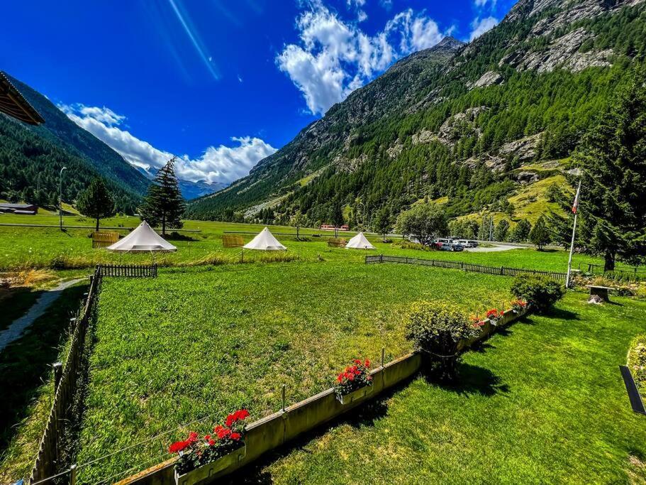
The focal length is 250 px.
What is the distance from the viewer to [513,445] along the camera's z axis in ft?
17.9

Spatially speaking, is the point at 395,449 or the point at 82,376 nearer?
the point at 395,449

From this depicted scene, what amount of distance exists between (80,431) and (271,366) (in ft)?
14.3

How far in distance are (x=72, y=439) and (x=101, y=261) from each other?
21.1 meters

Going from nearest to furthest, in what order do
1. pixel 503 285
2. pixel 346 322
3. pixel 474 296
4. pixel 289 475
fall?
pixel 289 475 → pixel 346 322 → pixel 474 296 → pixel 503 285

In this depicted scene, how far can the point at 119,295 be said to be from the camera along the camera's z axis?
14.0 m

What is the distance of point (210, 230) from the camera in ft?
214

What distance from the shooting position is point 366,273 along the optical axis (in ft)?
79.9

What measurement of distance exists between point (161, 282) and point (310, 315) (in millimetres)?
11827

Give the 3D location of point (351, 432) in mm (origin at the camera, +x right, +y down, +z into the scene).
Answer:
(642, 4300, 5656)

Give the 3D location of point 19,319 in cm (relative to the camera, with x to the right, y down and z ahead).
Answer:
(-1224, 312, 1009)

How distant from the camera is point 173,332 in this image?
987 cm

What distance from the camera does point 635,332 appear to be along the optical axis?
1212 centimetres

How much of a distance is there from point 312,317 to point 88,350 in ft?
27.0

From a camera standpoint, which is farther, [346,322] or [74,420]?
[346,322]

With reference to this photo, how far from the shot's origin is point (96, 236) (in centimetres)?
3042

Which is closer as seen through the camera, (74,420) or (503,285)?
(74,420)

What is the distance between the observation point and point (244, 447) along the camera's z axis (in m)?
4.32

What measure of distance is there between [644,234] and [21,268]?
155ft

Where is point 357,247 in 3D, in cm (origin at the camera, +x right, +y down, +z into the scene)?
(449, 64, 3228)

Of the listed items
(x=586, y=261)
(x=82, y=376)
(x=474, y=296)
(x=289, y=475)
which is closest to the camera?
(x=289, y=475)

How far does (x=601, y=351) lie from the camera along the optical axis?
10.2m

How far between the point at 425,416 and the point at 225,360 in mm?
6030
